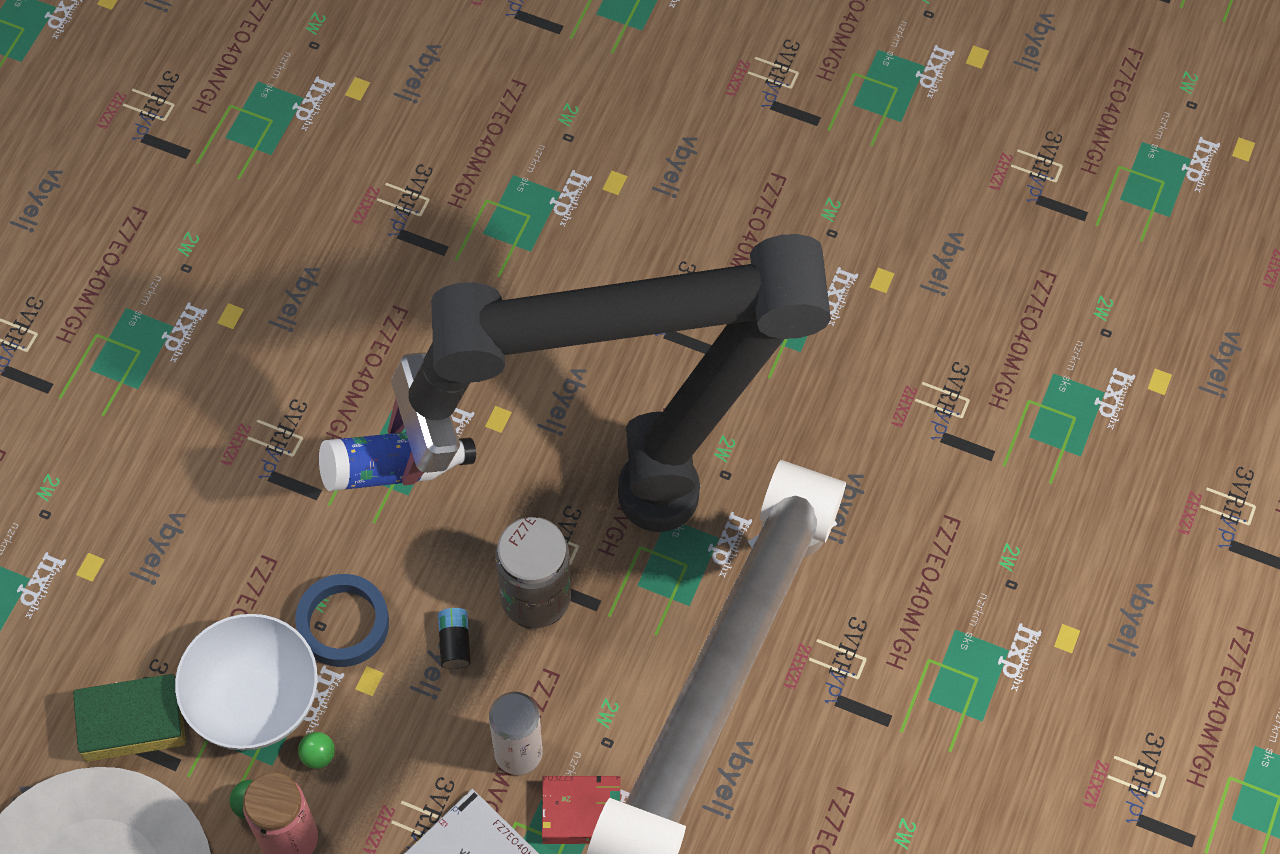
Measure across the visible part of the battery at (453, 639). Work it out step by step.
Actual span ≈ 6.7 cm
Edge pixels: (452, 608), (455, 668)
Apparent span = √((455 − 452)² + (668 − 608)²) = 60 px
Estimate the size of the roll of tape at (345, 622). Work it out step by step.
Actual span ≈ 10.9 cm
Edge pixels: (319, 580), (368, 658)
Apparent span = √((368 − 319)² + (658 − 580)²) = 92 px
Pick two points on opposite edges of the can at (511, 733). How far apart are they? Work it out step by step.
Actual span ≈ 5.1 cm
Edge pixels: (491, 735), (540, 731)
Apparent span = √((540 − 491)² + (735 − 731)²) = 49 px
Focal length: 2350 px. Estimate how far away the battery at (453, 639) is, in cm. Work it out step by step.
Distance from the camera = focal length × actual span / apparent span = 2350 × 6.7 / 60 = 262.4 cm
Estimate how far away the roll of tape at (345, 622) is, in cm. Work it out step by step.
Distance from the camera = focal length × actual span / apparent span = 2350 × 10.9 / 92 = 278.4 cm
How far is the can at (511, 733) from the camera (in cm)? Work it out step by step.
Distance from the camera = focal length × actual span / apparent span = 2350 × 5.1 / 49 = 244.6 cm
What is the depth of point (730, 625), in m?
2.169
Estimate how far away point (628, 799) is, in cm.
202.1
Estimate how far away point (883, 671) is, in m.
2.633
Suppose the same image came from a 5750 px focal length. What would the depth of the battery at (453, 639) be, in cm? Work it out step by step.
Distance from the camera = focal length × actual span / apparent span = 5750 × 6.7 / 60 = 642.1 cm
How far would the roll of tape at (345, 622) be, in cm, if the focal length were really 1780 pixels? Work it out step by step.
Distance from the camera = focal length × actual span / apparent span = 1780 × 10.9 / 92 = 210.9 cm
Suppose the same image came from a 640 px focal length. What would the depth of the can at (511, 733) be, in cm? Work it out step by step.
Distance from the camera = focal length × actual span / apparent span = 640 × 5.1 / 49 = 66.6 cm
